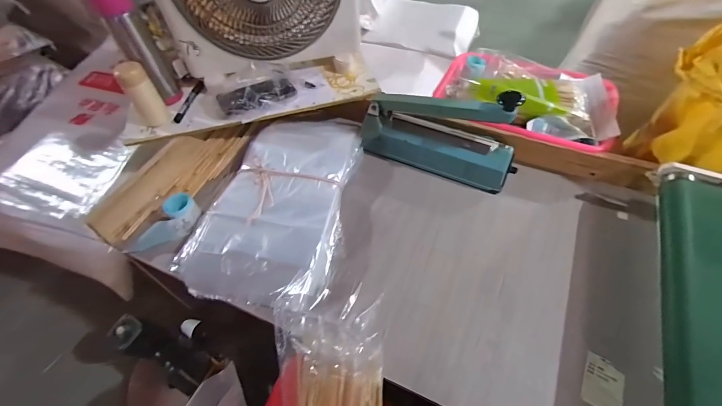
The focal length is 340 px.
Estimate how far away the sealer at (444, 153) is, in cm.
66.6
